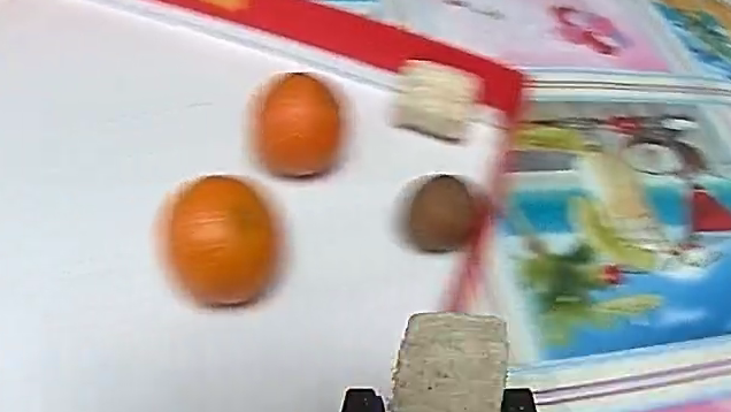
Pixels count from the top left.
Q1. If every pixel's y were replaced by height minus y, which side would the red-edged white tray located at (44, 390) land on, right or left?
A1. left

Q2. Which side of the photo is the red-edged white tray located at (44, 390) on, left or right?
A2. left

